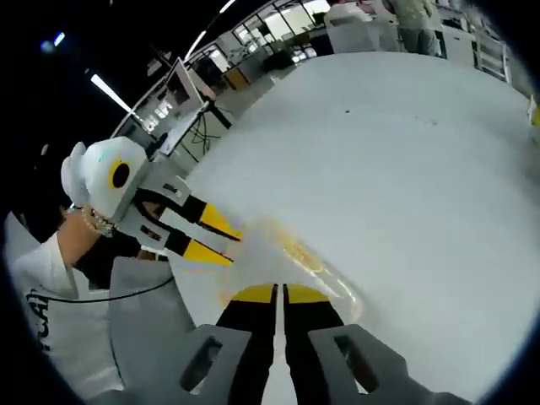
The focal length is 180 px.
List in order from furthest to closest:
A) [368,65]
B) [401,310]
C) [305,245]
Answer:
[368,65]
[305,245]
[401,310]

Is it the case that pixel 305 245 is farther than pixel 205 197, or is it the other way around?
pixel 205 197

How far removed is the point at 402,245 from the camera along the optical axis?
189mm

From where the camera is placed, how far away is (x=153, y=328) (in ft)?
0.775

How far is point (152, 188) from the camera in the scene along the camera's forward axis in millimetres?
152

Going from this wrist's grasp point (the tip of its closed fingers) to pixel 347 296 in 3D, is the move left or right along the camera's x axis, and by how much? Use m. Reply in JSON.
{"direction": "right", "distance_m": 0.079}

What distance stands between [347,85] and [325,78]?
15.7 centimetres

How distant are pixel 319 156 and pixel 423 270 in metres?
0.280

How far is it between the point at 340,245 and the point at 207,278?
266mm

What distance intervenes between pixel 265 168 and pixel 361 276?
309 millimetres

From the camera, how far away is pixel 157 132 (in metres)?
3.849

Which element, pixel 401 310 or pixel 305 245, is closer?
pixel 401 310

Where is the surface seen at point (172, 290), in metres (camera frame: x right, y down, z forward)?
(-0.270, 0.222, 0.369)

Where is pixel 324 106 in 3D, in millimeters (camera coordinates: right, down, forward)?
(135, -278, 437)

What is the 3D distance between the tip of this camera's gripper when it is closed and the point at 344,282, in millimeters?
119

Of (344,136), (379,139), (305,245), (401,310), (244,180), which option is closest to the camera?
(401,310)

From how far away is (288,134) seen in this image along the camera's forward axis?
441 millimetres

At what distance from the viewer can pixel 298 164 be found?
36.2cm

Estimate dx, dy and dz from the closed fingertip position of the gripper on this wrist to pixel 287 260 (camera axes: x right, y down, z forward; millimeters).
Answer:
(5, 29, 138)

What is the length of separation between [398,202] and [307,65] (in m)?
0.936

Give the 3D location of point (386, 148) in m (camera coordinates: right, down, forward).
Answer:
(0.201, -0.105, 0.272)

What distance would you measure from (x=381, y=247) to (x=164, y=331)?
434mm

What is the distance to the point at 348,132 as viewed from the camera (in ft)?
1.115

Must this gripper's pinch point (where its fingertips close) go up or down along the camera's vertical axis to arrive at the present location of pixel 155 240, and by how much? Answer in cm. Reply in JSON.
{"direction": "up", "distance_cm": 2.2}

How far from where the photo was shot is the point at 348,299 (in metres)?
0.191

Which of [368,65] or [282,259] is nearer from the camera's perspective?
[282,259]

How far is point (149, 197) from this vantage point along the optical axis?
0.156 m
